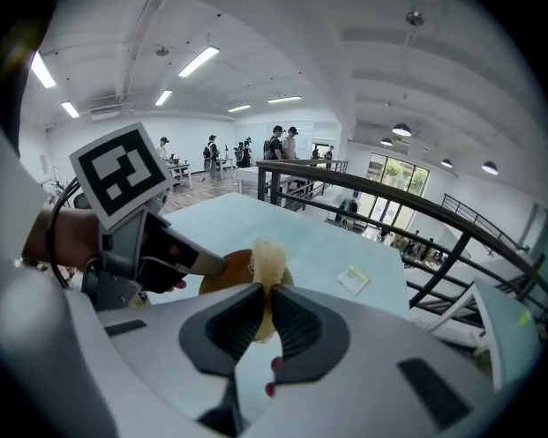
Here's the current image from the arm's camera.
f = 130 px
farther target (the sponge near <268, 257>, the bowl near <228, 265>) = bowl
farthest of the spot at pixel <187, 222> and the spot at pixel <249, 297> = spot at pixel <187, 222>
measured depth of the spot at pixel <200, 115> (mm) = 4186
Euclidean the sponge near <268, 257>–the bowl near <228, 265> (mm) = 90
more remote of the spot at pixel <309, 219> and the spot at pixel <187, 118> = spot at pixel <187, 118>
